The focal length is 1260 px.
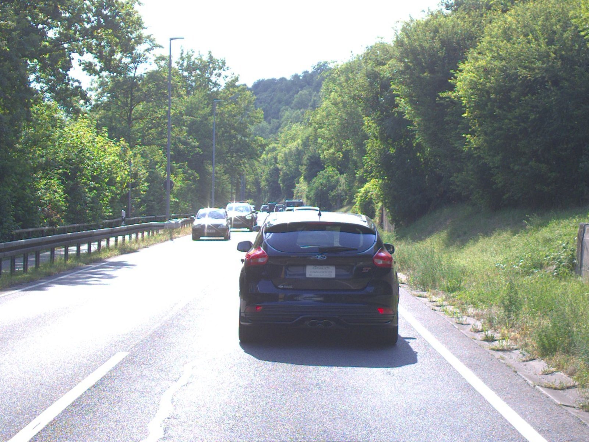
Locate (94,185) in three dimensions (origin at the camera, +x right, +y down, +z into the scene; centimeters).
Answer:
(-854, -150, 5407)

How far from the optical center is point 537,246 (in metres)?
25.4

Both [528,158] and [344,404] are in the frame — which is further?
[528,158]

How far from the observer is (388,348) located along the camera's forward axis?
44.6 ft

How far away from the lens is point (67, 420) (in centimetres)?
897

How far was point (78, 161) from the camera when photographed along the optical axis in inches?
2140

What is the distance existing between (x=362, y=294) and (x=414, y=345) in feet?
4.15

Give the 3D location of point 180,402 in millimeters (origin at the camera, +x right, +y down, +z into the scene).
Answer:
(-872, 1372, 9644)

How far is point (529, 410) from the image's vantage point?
9.57 m

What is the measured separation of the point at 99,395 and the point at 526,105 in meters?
24.2

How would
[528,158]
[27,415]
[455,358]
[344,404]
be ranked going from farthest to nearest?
[528,158], [455,358], [344,404], [27,415]

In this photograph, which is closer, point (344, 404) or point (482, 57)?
point (344, 404)

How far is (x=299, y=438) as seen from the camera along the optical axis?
8212mm

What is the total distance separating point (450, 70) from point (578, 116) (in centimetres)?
982

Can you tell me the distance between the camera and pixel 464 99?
3759cm

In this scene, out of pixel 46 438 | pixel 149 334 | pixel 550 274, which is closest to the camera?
pixel 46 438

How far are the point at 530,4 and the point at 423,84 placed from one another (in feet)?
19.5

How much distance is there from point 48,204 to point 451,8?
624 inches

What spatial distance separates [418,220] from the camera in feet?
167

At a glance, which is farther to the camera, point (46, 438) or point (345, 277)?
point (345, 277)

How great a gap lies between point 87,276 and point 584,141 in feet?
41.2

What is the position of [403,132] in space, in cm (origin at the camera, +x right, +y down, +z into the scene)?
(430, -347, 4959)

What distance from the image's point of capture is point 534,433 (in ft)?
28.5
